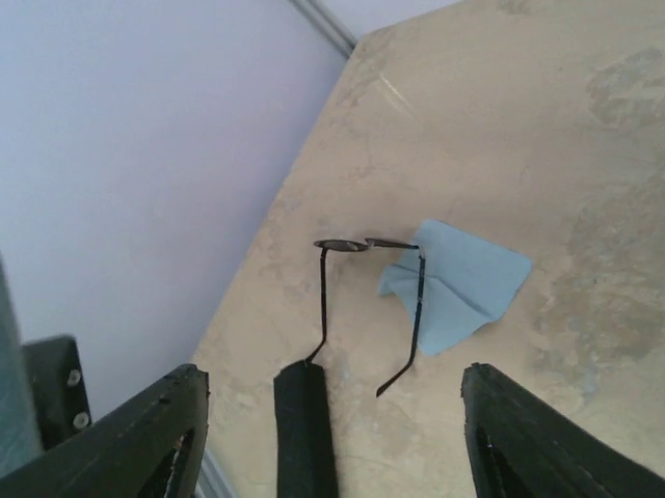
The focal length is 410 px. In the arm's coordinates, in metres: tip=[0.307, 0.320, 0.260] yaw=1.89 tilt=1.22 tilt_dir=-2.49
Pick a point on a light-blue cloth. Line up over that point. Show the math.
Light-blue cloth: pixel (474, 275)
Where the gripper would land: (612, 486)
Error right in the image: about -0.051 m
Error up in the image: about 0.168 m
Image right, in the arm's axes = (cos(yaw), sin(yaw)) = (cos(1.89), sin(1.89)) = (-0.314, 0.949)
Image up, in the arm's axes = (-sin(yaw), cos(yaw)) = (-0.949, -0.314)
Move = error right * image right + error up * image up = -0.051 * (-0.314, 0.949) + 0.168 * (-0.949, -0.314) = (-0.143, -0.101) m
Goal = tip + move = (0.307, 0.320) + (-0.143, -0.101) = (0.164, 0.219) m
Distance to move = sqrt((-0.143)^2 + (-0.101)^2) = 0.175 m
Lined up already (within 0.02 m)? 0.175 >= 0.02, so no
